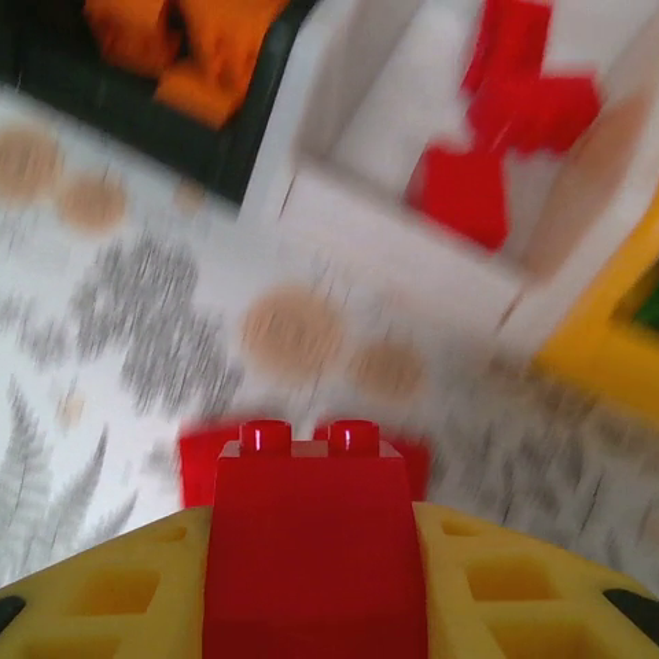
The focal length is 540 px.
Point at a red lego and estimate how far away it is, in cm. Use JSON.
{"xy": [315, 529], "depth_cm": 7.8}
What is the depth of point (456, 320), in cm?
19.5
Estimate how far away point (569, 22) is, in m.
0.251
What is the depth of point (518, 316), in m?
0.186
